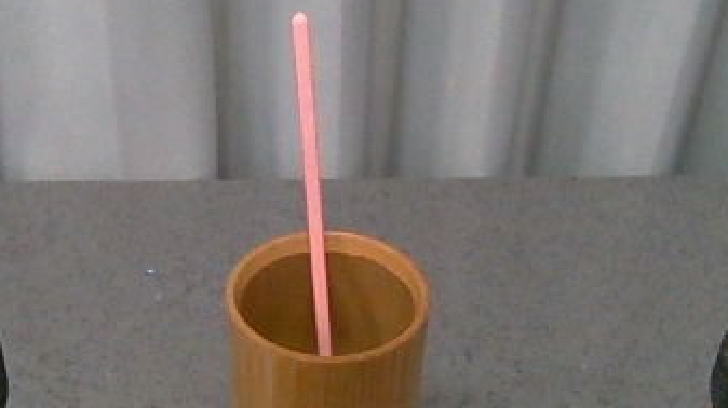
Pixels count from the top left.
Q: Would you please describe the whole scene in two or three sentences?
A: A brown, wood-grained cup sits on a grey speckled surface, with a slender pink stick leaning inside it. Pale grey curtain-like folds hang across the background. Small dark shapes show at the lower left and right edges of the view.
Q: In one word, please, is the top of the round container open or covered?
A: Open
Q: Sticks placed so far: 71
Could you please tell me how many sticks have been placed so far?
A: 71 sticks
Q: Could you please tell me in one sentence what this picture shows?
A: A thin pink stick stands in a round brown wooden cup on a speckled grey surface, with a pale grey curtain behind it.
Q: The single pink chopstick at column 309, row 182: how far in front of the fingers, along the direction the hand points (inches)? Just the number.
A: 9.7
